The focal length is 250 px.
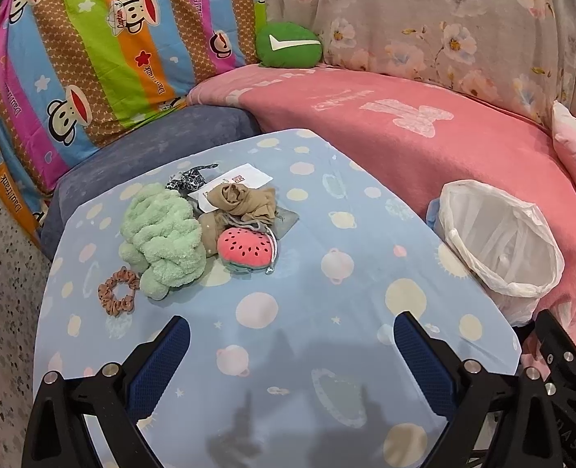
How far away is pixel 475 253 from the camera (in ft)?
1.462

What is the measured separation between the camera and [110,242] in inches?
14.62

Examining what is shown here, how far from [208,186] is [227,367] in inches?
9.83

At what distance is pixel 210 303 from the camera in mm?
277

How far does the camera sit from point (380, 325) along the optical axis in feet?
0.790

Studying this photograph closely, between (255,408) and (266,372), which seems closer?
(255,408)

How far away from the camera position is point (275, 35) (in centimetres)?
101.0

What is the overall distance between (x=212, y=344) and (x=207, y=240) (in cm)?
12.9

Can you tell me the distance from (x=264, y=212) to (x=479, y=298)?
0.980 feet

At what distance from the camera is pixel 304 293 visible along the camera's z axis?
27.9cm

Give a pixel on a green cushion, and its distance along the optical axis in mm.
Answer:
(289,43), 1030 mm

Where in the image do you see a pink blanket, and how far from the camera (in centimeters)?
(432, 140), 45.1 centimeters

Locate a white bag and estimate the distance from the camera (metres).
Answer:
[501, 241], 0.378 metres

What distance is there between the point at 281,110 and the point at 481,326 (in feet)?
2.317

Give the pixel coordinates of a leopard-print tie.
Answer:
[190,178]

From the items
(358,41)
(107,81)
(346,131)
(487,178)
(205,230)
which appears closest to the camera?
(205,230)

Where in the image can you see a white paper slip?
(240, 178)

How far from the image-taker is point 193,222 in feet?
0.905

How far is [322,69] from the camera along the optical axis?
1.048m

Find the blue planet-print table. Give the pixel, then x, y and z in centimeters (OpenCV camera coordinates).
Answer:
(329, 230), at (5.7, -0.5, 34.3)

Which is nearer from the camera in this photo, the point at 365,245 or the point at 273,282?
the point at 273,282

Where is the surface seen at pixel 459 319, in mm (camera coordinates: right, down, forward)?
(197, 97, 228)

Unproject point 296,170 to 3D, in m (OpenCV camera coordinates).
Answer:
(0.015, -0.117, 0.457)
